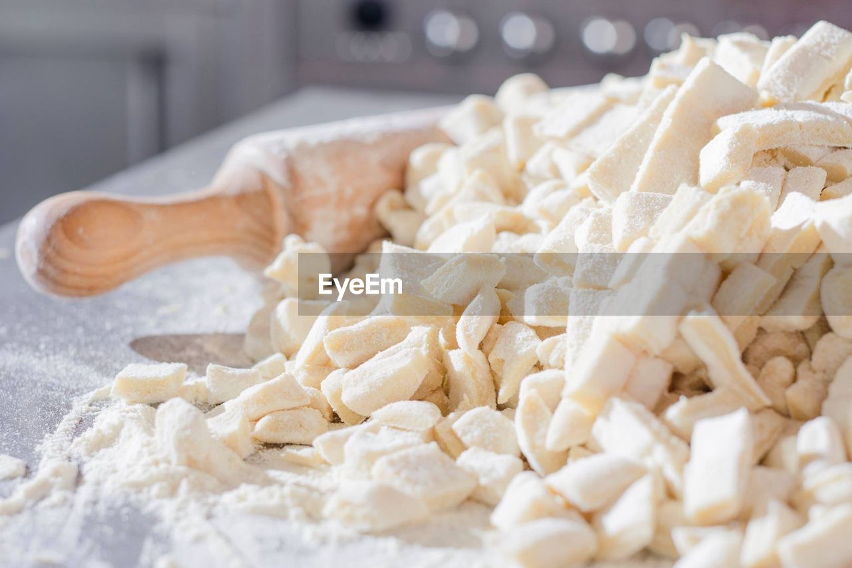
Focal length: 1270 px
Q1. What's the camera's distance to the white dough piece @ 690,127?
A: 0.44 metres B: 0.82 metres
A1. A: 0.44 metres

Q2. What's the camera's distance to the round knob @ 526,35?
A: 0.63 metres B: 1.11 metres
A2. B: 1.11 metres

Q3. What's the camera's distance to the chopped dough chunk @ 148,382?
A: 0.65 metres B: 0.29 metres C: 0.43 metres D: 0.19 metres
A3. C: 0.43 metres

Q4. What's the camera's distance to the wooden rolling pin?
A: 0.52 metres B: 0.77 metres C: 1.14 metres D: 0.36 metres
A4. A: 0.52 metres

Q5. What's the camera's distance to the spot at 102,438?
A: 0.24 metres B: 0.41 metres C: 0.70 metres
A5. B: 0.41 metres

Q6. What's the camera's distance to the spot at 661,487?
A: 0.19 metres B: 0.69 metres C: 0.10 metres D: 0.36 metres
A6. D: 0.36 metres

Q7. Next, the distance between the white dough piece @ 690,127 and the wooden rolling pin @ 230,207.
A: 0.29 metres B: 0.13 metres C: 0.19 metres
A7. C: 0.19 metres

